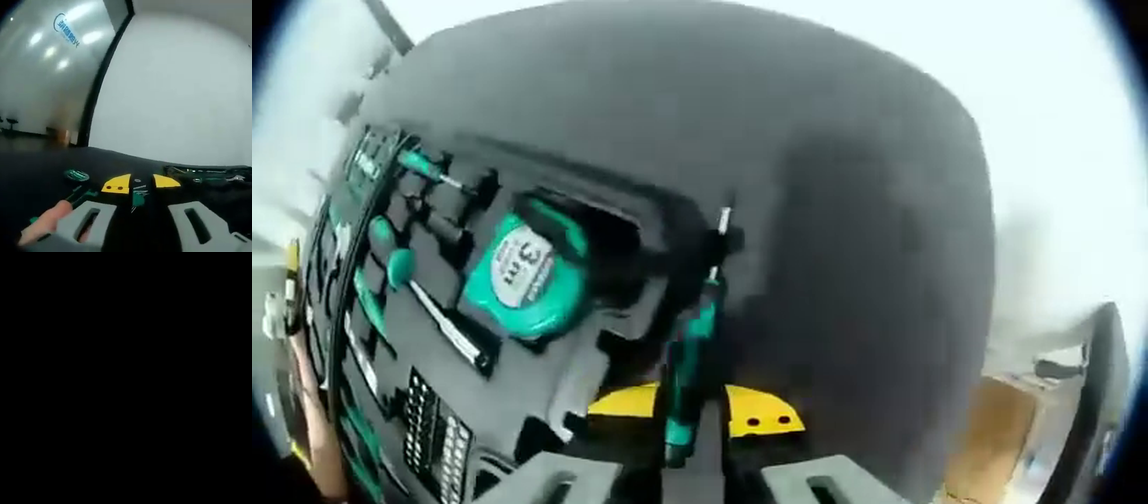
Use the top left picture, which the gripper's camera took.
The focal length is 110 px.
<question>Say the depth of point x=112, y=52.</question>
<answer>It's about 31.3 inches away.</answer>
<question>Depth to point x=193, y=112, please.</question>
<answer>The depth is 24.1 inches.</answer>
<question>Need the farther of point x=54, y=167 and point x=140, y=128 from the camera.</question>
<answer>It would be point x=140, y=128.</answer>
<question>which is nearer, point x=169, y=105 or point x=89, y=114</question>
<answer>Point x=169, y=105 is nearer.</answer>
<question>Distance between point x=172, y=77 and point x=193, y=112 please</question>
<answer>About 11.3 inches apart.</answer>
<question>Taking depth into account, what's the distance between point x=169, y=105 and point x=89, y=114?</question>
<answer>Looks like 21.2 inches.</answer>
<question>Find the real distance, not the image one, between point x=54, y=167 and point x=140, y=128.</question>
<answer>I'd say 21.3 inches.</answer>
